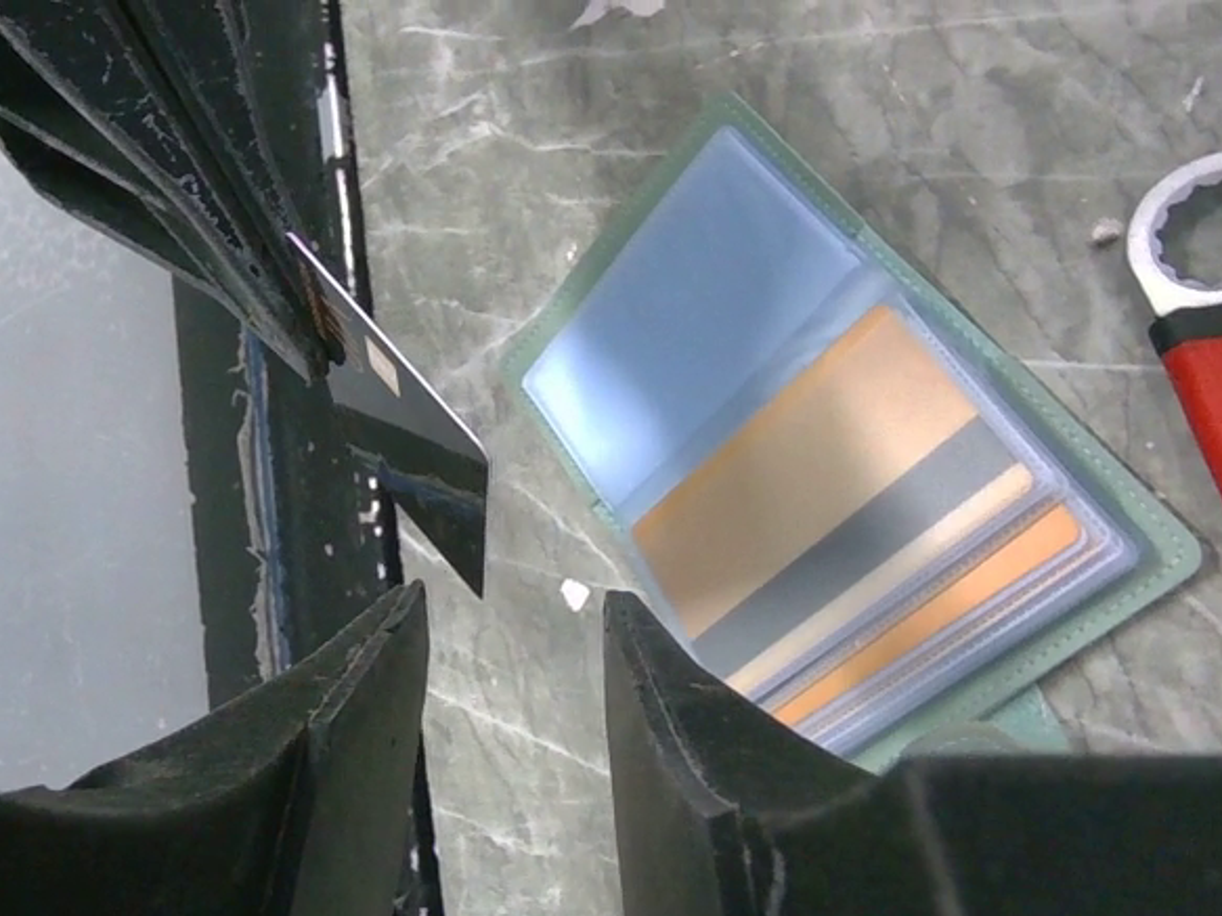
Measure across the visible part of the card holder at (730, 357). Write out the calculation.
Actual size: about 15.5 cm
Opposite edges: (587, 260), (1038, 677)
Apparent size = sqrt((1038 - 587)^2 + (677 - 260)^2) = 614 px
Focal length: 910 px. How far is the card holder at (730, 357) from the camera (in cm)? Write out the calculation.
Depth = focal length * actual size / apparent size = 910 * 15.5 / 614 = 23.0 cm
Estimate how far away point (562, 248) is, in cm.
28.0
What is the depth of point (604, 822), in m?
0.263
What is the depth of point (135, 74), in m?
0.150
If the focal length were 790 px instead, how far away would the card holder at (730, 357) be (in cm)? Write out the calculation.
Depth = focal length * actual size / apparent size = 790 * 15.5 / 614 = 19.9 cm
